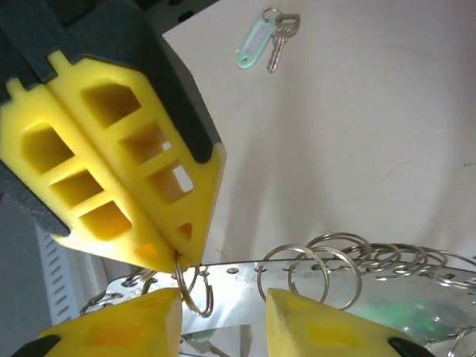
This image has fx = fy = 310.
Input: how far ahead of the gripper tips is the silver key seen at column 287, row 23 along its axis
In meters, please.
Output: 0.227 m
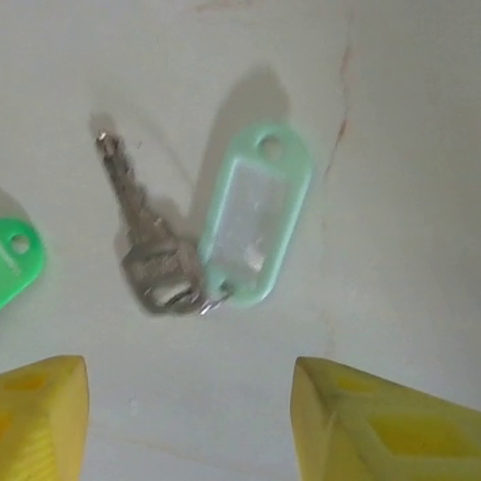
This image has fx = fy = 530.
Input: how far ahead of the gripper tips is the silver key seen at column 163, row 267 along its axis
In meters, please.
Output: 0.053 m
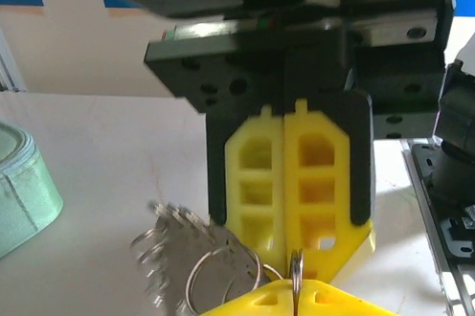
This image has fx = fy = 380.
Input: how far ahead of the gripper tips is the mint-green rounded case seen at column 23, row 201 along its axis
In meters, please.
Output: 0.237 m
